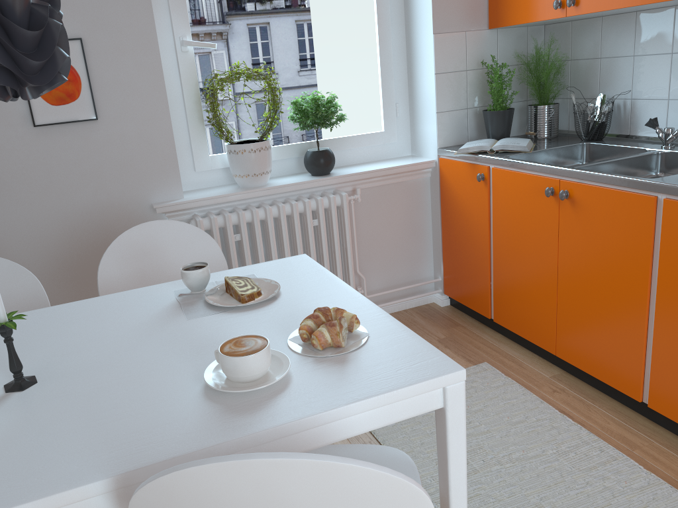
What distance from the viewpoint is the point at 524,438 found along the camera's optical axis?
2.05 m

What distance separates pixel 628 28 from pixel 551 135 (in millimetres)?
568

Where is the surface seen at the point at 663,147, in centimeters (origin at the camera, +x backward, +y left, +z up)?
(-239, -139, 41)

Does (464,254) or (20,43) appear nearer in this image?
(20,43)

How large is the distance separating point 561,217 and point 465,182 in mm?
631

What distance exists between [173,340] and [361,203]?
1852mm

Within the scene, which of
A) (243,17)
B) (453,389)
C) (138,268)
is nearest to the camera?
(453,389)

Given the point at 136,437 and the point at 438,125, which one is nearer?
the point at 136,437

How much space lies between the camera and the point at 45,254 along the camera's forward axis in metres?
2.50

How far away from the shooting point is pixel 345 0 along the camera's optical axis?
9.47ft

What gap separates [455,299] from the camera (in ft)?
10.2

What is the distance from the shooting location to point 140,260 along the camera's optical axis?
1.93 metres

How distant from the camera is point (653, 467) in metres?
1.86

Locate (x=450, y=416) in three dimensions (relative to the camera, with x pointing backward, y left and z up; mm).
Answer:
(-1055, -232, -304)

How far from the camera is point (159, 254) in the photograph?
6.46 ft

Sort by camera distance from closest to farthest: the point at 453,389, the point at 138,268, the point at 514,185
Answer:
1. the point at 453,389
2. the point at 138,268
3. the point at 514,185

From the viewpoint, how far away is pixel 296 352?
1164 mm

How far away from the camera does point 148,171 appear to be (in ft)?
8.44

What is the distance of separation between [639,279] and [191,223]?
178 centimetres

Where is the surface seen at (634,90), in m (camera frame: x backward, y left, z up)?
(-2.62, -1.40, 0.70)

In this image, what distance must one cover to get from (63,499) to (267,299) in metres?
0.70

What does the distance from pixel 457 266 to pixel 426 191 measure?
0.43 m
